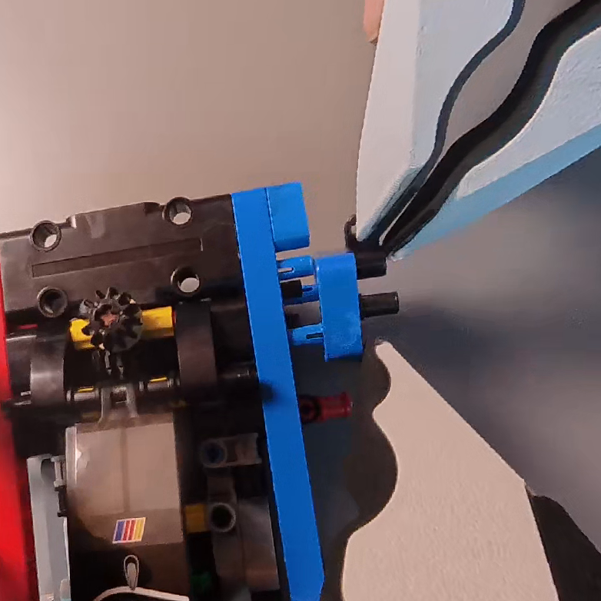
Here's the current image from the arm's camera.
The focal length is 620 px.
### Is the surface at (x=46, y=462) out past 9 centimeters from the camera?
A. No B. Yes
B.

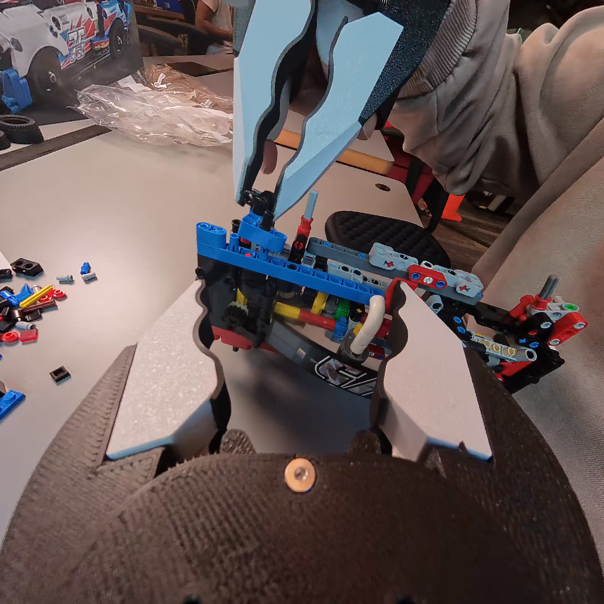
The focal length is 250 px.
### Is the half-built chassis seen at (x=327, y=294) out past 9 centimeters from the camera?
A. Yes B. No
A.

